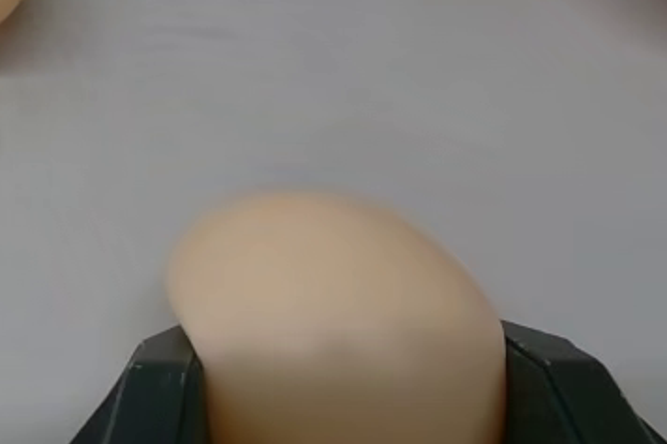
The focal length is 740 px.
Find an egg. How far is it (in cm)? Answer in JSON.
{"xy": [340, 356], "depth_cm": 8.0}
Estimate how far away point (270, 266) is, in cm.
8.5
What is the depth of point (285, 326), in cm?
8.1
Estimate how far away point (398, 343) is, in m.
0.080
